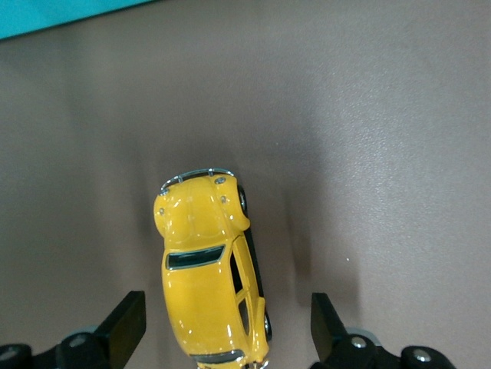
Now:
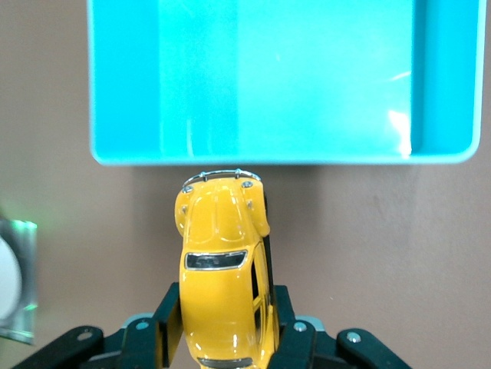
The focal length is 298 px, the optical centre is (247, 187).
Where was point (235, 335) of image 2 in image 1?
moved
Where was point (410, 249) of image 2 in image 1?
out of view
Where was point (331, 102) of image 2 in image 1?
out of view
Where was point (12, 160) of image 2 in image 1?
out of view
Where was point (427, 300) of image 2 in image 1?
out of view
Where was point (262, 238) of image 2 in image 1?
moved
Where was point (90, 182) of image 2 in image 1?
out of view
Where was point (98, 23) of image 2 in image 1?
out of view
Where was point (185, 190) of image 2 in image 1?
moved
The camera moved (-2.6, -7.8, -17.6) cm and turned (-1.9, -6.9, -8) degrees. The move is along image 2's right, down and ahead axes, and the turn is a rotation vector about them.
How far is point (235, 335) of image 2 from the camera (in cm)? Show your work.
Match in image 1: it moved, so can't triangulate
Depth ~ 12.9 cm
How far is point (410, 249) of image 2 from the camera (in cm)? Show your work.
Match in image 1: out of view, so can't triangulate
Depth ~ 29.8 cm
